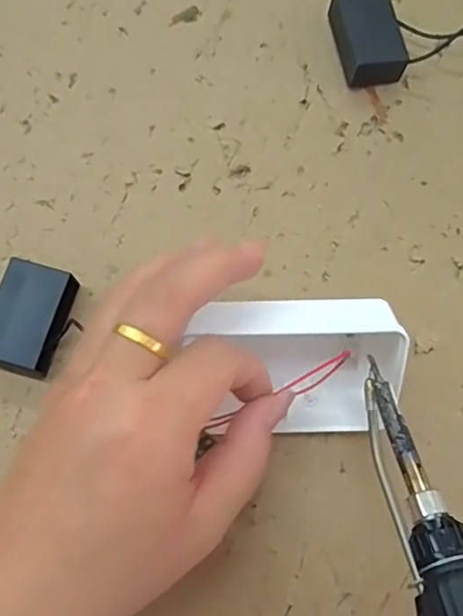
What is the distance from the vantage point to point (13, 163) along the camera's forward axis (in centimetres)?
29.4

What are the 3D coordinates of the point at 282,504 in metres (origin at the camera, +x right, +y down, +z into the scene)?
(0.022, 0.086, 0.242)

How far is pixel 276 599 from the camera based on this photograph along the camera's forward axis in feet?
0.755

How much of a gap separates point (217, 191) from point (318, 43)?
103mm

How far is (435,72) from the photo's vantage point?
30.4cm

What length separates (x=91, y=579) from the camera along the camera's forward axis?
16.4 centimetres

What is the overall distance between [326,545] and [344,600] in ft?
0.075

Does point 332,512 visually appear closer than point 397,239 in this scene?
Yes

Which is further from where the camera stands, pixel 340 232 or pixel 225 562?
pixel 340 232

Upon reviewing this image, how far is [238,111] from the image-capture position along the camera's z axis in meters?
0.299

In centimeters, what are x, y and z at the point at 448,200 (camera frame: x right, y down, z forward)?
(10.9, -5.4, 28.2)

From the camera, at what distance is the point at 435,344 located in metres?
0.260

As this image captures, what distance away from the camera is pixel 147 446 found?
159 mm

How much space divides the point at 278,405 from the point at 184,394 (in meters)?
0.050

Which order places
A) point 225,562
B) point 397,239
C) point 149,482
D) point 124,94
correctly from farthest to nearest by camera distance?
point 124,94, point 397,239, point 225,562, point 149,482

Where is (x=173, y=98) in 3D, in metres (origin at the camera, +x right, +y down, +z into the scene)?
(-0.030, -0.110, 0.303)

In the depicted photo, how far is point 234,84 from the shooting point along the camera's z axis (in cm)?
30.5

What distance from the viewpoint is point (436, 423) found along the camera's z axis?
0.248m

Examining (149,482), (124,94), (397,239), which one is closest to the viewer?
(149,482)

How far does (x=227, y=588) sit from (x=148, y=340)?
124mm

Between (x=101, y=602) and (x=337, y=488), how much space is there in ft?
0.376

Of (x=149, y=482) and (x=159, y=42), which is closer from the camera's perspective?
(x=149, y=482)

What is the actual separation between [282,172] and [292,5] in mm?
102
